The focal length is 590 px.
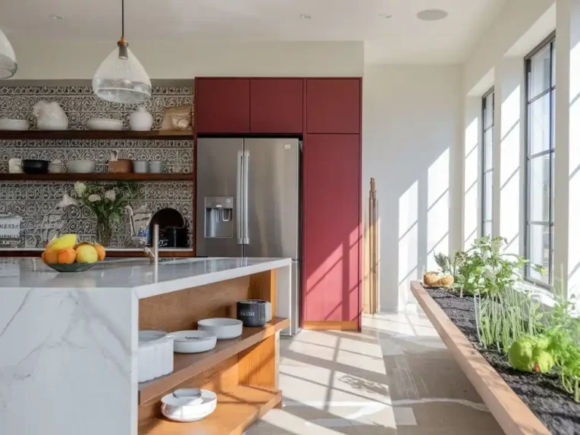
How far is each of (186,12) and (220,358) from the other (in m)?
3.47

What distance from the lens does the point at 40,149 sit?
20.4 ft

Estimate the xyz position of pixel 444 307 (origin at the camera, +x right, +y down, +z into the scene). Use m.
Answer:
(1.08, 0.63, 4.07)

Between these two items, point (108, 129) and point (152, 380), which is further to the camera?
point (108, 129)

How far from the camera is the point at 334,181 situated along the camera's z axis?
5.65 m

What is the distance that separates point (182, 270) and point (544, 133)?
322 centimetres

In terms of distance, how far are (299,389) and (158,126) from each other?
11.6 feet

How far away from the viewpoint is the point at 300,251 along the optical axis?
5626 millimetres

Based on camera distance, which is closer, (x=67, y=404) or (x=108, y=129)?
(x=67, y=404)

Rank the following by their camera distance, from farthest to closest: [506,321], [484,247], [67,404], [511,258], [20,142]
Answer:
[20,142] > [511,258] > [484,247] > [506,321] > [67,404]

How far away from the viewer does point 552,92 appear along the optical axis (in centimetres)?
438

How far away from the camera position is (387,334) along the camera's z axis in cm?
544

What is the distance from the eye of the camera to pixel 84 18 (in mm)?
5206

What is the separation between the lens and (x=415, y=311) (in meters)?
6.64

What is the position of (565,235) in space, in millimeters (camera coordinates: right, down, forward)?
(1668, 108, 3489)

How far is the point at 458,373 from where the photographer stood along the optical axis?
405cm

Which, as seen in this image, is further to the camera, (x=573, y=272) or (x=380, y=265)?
(x=380, y=265)

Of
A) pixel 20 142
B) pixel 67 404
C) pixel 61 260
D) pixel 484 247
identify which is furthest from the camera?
pixel 20 142

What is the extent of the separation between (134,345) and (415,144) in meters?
5.39

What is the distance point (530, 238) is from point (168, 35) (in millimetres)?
3793

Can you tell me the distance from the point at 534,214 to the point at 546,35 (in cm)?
141

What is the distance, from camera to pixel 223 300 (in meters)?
3.19

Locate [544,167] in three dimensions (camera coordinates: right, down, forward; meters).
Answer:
(1.98, -0.39, 4.50)
